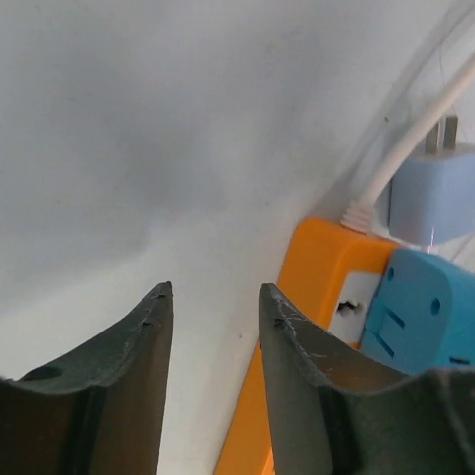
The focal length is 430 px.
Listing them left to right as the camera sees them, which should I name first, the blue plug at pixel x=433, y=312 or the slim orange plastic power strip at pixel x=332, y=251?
The slim orange plastic power strip
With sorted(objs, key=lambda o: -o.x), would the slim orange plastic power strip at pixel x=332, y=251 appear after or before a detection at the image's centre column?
Before
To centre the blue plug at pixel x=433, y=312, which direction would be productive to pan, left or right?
Right
